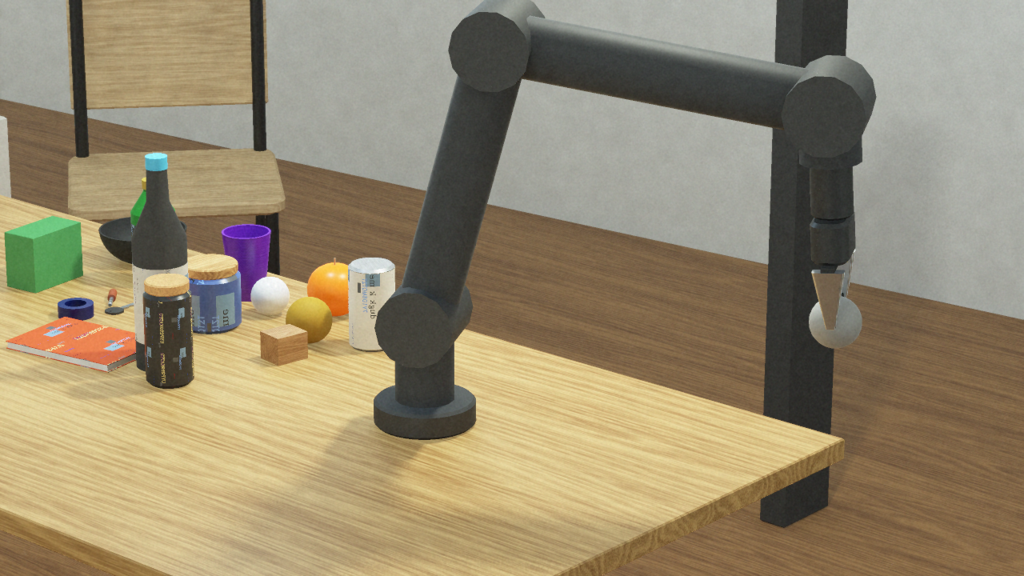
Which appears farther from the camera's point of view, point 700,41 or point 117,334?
point 700,41

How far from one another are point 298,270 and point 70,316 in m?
2.715

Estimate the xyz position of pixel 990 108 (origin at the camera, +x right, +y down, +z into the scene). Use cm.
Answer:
(107.9, -40.6, 645.3)

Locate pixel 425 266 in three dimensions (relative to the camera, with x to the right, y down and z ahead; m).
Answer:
(-0.111, -0.027, 3.664)

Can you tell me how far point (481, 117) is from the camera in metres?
3.585

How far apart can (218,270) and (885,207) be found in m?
2.912

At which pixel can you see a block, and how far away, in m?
(284,345), 3.978 m

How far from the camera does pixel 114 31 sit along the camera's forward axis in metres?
6.052

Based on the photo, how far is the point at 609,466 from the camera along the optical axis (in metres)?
3.627

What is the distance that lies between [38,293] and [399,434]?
823 millimetres

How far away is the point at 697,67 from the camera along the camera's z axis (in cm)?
350.7

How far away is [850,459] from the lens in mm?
5709

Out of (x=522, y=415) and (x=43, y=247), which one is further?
(x=43, y=247)

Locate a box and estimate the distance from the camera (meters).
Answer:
[43, 254], 4.282 meters

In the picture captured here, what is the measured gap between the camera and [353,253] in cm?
700.5

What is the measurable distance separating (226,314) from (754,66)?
3.203ft

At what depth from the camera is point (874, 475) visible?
562.8 centimetres

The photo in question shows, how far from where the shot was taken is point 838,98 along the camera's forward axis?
135.84 inches

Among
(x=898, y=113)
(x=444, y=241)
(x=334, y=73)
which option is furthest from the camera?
(x=334, y=73)
